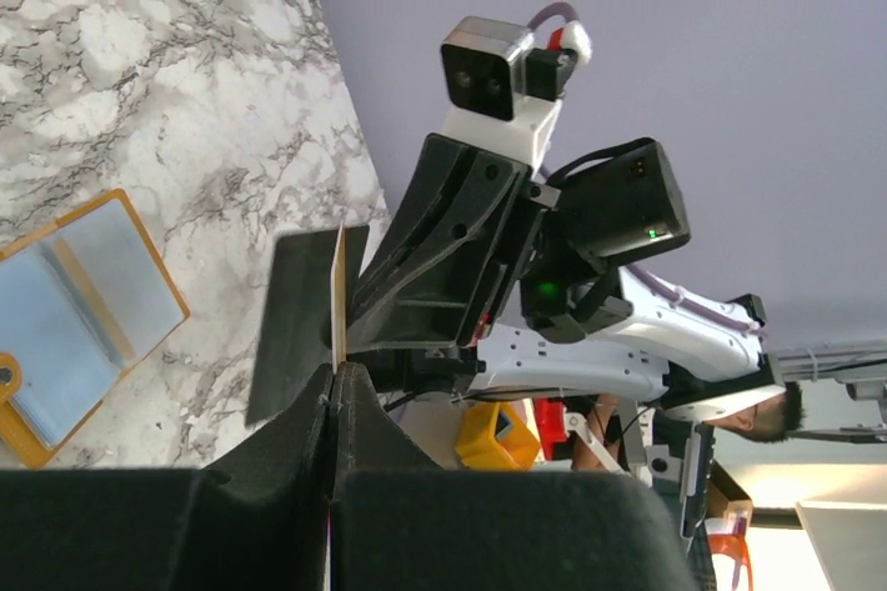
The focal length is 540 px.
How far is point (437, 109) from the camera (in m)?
0.743
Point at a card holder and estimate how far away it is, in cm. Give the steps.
Pixel: (65, 305)
Edge pixels: (4, 250), (92, 411)
Size in the image = sqrt((92 - 4)**2 + (411 - 250)**2) = 183 px
True size ~ 10.0 cm
Depth = focal length * true size / size in the image = 540 * 10.0 / 183 = 29.5 cm
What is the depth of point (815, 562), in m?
2.522
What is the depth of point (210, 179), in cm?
45.4
